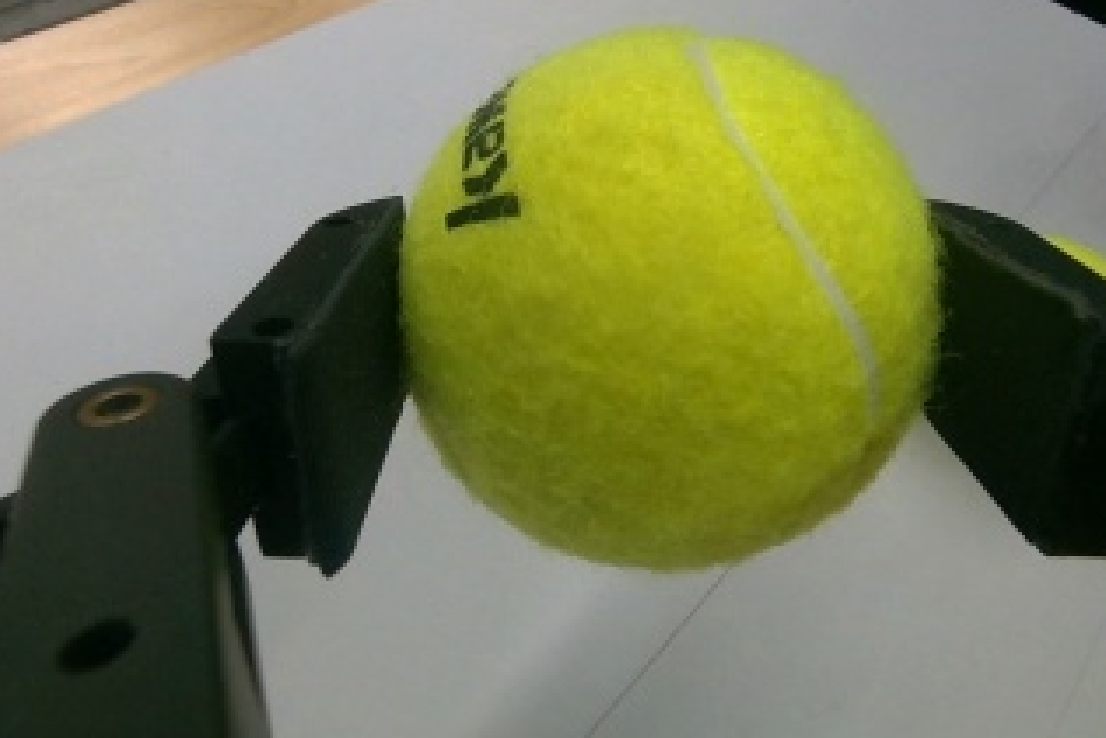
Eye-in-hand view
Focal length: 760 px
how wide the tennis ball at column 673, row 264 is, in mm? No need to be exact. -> around 64 mm
